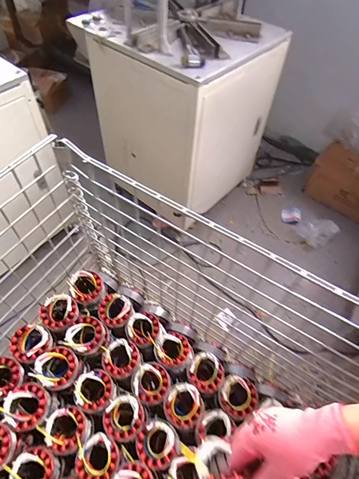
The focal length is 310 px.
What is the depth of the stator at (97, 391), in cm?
72.1
